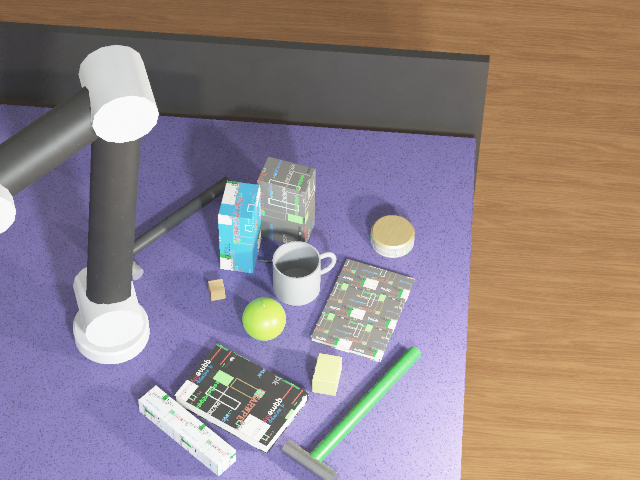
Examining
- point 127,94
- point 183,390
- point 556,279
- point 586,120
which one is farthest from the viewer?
point 586,120

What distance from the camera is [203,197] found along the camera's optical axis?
3724 mm

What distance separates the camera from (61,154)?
3029 mm

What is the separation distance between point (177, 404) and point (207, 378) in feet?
0.275

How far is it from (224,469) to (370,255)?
1.826 feet

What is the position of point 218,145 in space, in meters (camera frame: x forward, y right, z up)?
(3.842, -0.206, 0.192)

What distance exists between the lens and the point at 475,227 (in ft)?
15.019

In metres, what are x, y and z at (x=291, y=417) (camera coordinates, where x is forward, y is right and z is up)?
(3.423, -0.051, -0.320)

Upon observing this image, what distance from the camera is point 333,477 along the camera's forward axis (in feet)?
10.911

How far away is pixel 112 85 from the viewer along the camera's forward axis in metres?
2.994

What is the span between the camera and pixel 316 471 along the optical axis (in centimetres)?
333.9

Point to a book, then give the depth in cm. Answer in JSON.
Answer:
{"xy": [362, 310], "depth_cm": 357.3}

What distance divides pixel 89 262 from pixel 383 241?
0.608 metres

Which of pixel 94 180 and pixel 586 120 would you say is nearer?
pixel 94 180

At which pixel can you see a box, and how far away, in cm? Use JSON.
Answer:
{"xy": [287, 200], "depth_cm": 358.3}

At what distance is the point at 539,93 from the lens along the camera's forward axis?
4856 mm

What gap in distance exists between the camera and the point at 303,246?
11.771 feet

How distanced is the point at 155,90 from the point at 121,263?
636 millimetres

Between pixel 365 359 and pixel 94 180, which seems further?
pixel 365 359
